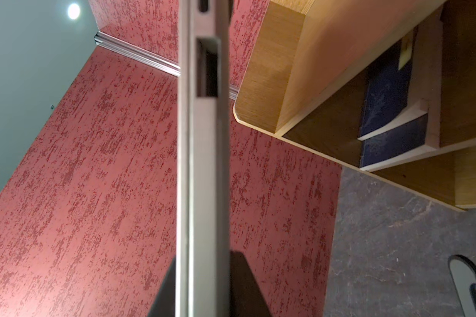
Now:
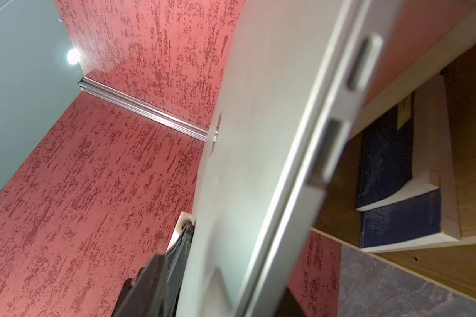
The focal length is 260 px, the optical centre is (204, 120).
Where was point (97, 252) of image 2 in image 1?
[127, 188]
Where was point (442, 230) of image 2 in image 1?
[425, 143]
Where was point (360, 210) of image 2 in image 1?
[361, 139]
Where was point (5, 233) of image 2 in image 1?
[46, 174]
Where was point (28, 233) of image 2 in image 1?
[66, 174]
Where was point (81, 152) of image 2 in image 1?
[104, 103]
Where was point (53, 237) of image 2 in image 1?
[88, 177]
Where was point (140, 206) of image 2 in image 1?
[161, 150]
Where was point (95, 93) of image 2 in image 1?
[111, 48]
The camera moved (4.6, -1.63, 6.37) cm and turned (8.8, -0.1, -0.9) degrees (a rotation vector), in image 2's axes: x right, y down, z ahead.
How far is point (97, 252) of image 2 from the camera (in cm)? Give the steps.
Match in image 1: (127, 188)
Lens distortion: small, but non-square pixels can throw off triangulation
Estimated depth ≈ 68.0 cm
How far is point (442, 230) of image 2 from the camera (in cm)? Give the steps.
Match in image 1: (425, 143)
Lens distortion: small, but non-square pixels can throw off triangulation
Estimated depth ≈ 22.5 cm
